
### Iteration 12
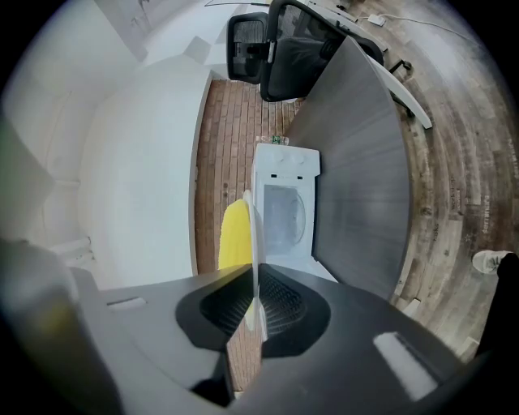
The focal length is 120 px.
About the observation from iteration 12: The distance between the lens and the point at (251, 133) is 897 millimeters.

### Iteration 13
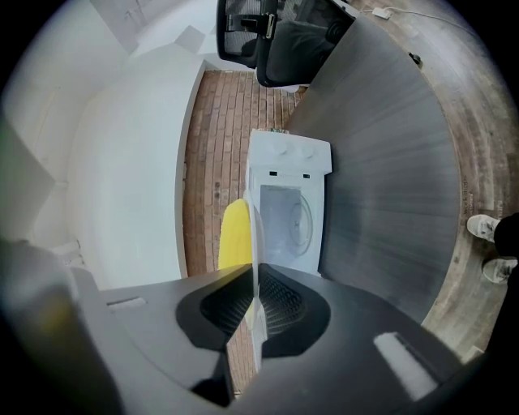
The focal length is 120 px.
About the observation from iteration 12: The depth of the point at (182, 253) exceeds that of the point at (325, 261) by 353 millimeters.
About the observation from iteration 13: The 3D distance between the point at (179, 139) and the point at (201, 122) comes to 258 millimeters.
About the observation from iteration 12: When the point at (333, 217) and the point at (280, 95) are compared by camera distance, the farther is the point at (280, 95).
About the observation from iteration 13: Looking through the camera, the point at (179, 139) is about 607 millimeters away.
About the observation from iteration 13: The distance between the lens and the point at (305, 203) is 416 millimeters.
